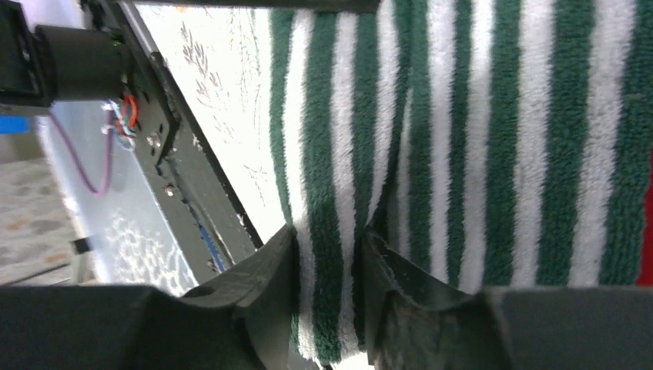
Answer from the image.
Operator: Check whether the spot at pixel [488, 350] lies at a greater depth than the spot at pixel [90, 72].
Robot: nope
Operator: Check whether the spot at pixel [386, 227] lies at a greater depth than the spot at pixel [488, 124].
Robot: yep
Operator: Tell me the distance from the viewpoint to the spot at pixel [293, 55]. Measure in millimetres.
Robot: ~127 millimeters
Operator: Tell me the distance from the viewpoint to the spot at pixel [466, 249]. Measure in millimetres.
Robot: ~121 millimeters
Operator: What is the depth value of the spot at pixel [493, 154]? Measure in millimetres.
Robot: ~109 millimeters
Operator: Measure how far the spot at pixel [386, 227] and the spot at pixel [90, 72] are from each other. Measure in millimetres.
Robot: ~298 millimeters
